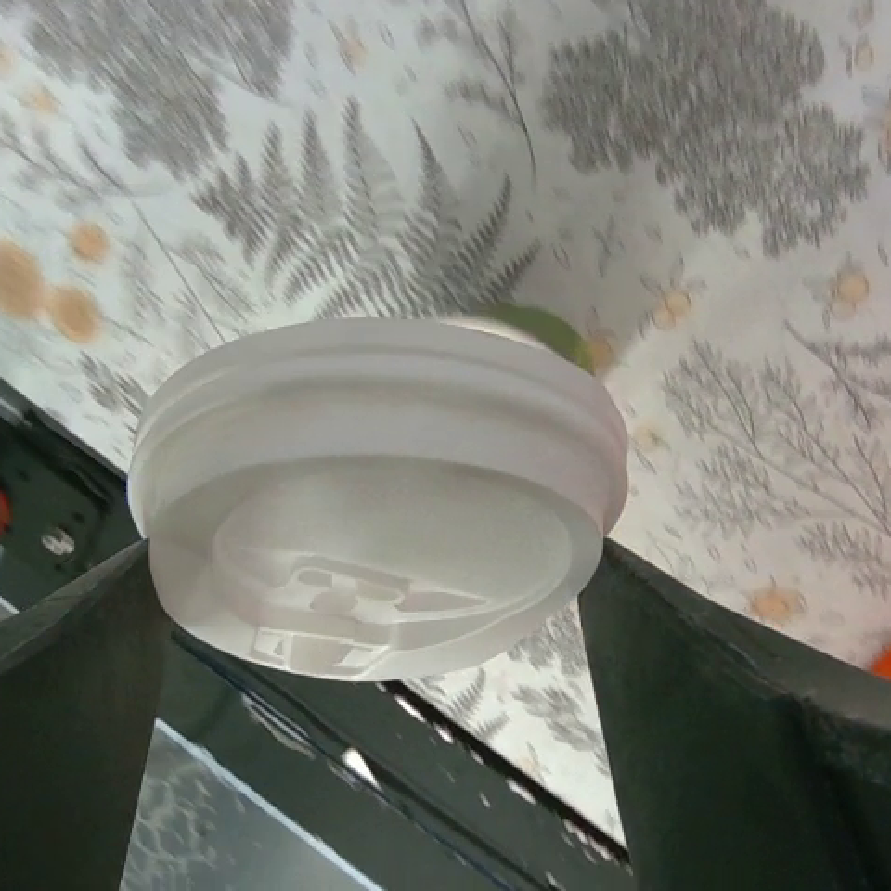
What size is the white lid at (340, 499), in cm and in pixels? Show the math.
Actual span ≈ 7.7 cm
Edges: (130, 499), (624, 499)
Span in pixels = 624 − 130 = 494 px
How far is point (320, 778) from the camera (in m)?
0.456
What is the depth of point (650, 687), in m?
0.107
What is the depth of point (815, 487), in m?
0.320
